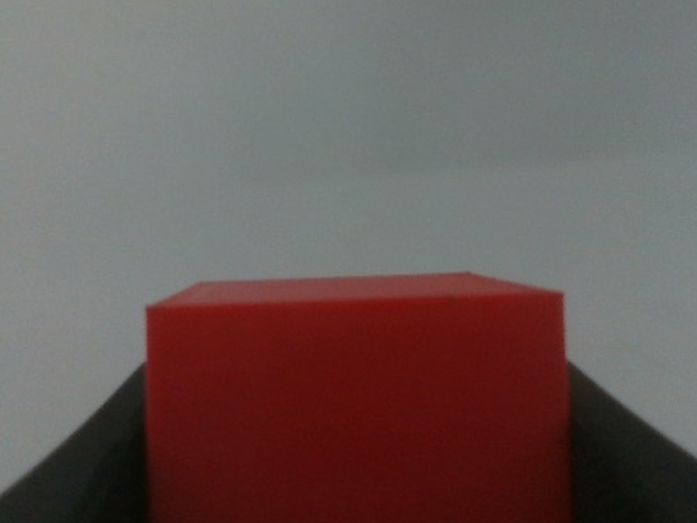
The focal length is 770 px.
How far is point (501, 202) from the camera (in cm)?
25.2
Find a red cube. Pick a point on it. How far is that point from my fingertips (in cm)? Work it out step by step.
Where the fingertips would meet: pixel (349, 418), depth ≈ 11.9 cm
Red cube: pixel (361, 395), depth ≈ 9.6 cm
Ahead = object depth − fingertip depth = 9.6 − 11.9 = -2.3 cm
Right of the fingertips ≈ 0.1 cm
Down from the fingertips ≈ -0.9 cm
Straight-line distance = √(ahead² + right² + down²) = √((-2.3)² + 0.1² + (-0.9)²) = 2.5 cm
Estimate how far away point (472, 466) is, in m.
0.097
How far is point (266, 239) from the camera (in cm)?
23.3
